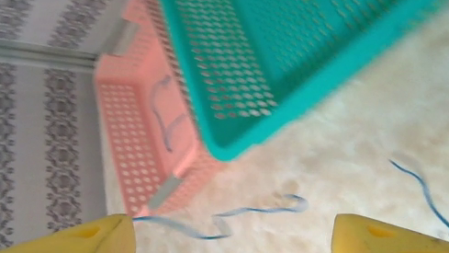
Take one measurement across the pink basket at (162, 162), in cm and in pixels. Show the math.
True span ~ 31.7 cm
Opposite edges: (128, 4), (178, 207)
Span in the image = sqrt((178 - 128)**2 + (207 - 4)**2) = 209 px
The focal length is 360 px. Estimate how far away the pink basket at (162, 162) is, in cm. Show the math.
Distance = focal length * true span / span in the image = 360 * 31.7 / 209 = 54.6 cm
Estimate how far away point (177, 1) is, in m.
0.43
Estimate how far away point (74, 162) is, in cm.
83.4
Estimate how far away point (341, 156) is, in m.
0.35
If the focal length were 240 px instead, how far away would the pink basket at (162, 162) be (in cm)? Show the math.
Distance = focal length * true span / span in the image = 240 * 31.7 / 209 = 36.4 cm
